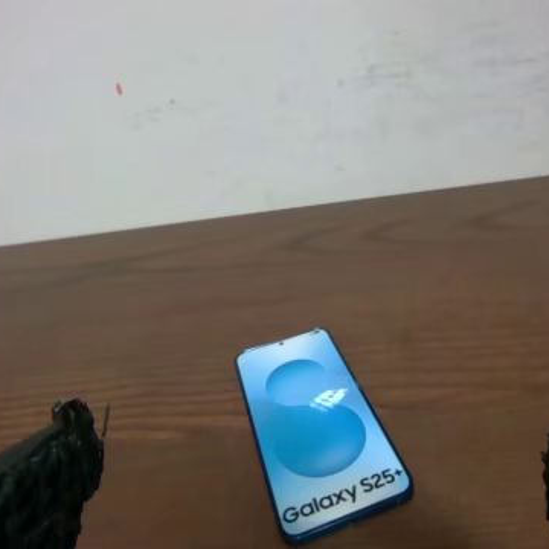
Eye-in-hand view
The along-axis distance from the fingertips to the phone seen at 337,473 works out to 126 mm.
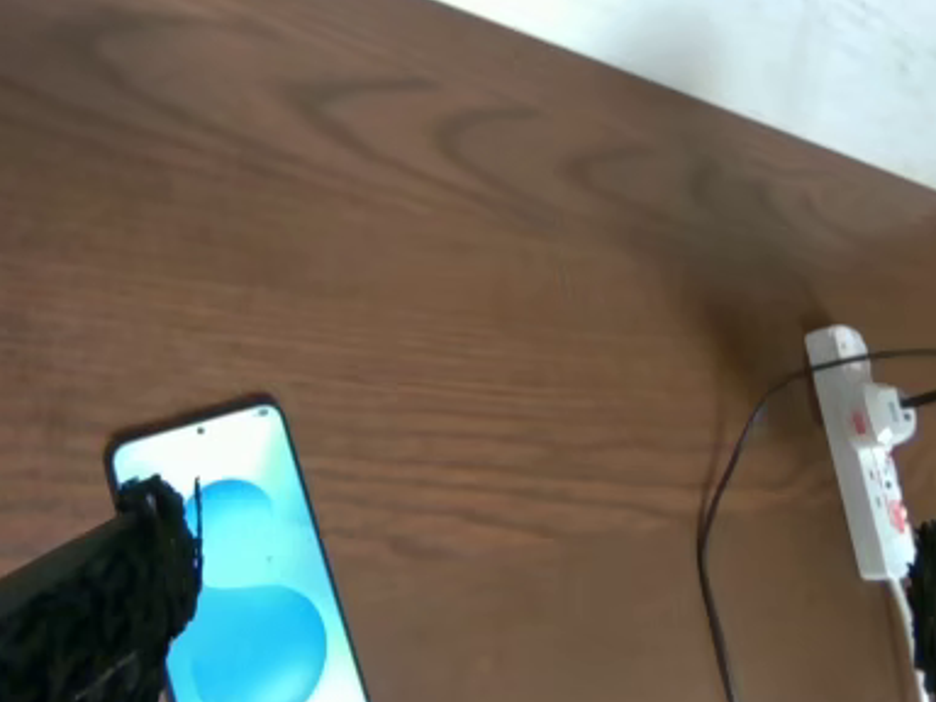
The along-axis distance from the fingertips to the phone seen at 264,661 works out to 152 mm.
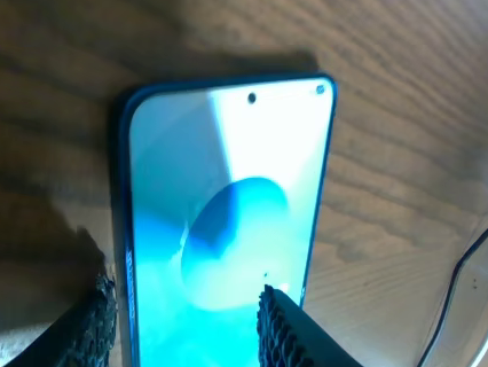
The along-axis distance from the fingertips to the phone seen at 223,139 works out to 22 mm.
